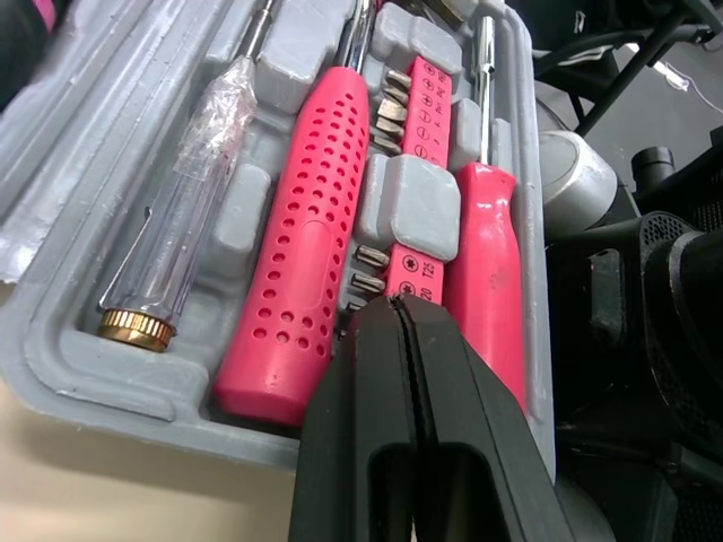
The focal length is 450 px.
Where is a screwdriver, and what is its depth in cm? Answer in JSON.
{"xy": [279, 350], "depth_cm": 8.9}
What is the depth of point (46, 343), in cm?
7.6
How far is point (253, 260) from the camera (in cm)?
10.3
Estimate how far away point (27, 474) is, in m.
0.078
